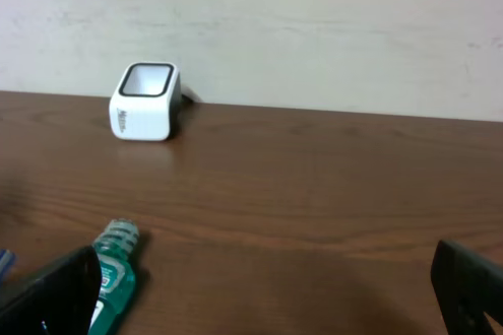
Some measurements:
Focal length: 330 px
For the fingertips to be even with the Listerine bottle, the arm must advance 15 cm.
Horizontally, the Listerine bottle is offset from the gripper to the left.
